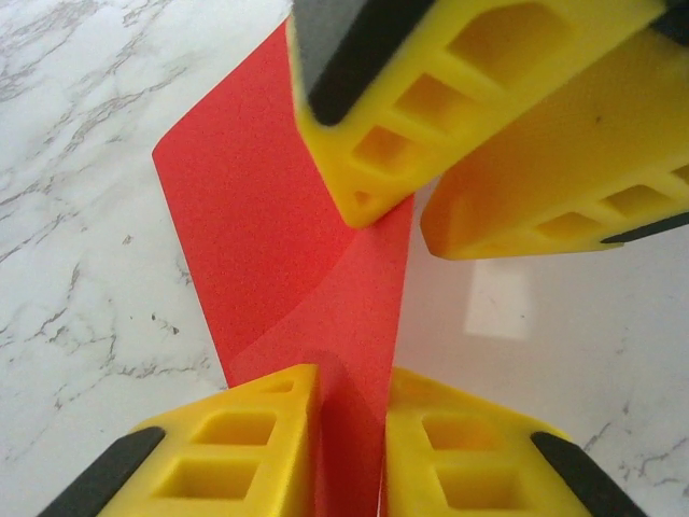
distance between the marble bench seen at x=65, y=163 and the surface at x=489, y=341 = 18.6 cm
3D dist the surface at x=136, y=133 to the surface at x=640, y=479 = 20.7 cm
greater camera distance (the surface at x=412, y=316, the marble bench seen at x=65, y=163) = the marble bench seen at x=65, y=163
